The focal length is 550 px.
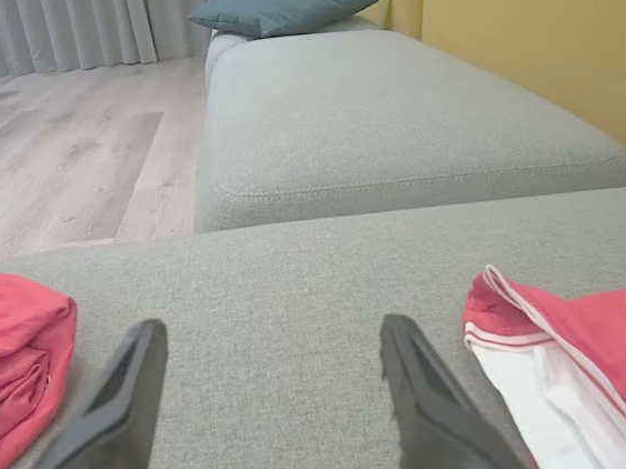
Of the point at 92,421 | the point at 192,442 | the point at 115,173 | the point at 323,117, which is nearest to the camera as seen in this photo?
the point at 92,421

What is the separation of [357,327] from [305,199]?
13.50 inches

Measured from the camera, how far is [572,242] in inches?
15.99

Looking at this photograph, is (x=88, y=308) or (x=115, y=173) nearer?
(x=88, y=308)

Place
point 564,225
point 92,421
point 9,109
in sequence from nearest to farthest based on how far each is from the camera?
point 92,421
point 564,225
point 9,109

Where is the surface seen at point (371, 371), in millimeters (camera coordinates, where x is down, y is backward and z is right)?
(74, -291, 32)

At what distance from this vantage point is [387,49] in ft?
4.212

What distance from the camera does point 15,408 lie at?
26.0 cm

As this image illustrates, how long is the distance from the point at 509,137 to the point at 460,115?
84 mm

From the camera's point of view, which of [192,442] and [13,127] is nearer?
[192,442]

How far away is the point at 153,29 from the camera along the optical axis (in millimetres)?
3558

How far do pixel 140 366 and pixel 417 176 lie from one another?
609 mm

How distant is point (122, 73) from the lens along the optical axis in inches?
130.59

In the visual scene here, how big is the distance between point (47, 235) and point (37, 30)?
8.871 feet

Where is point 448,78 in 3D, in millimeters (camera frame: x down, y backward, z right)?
(-271, -999, 235)

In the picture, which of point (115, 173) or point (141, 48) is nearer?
point (115, 173)

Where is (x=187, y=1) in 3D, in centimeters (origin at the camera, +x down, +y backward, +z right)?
(-147.4, -353.0, -80.2)

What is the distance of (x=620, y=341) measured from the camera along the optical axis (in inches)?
10.02

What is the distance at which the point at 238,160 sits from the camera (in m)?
0.720

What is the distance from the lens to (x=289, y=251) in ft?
1.408

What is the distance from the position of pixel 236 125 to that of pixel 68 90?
2504 mm

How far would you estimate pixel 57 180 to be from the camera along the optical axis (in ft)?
5.545

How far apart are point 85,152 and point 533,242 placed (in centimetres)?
183.5
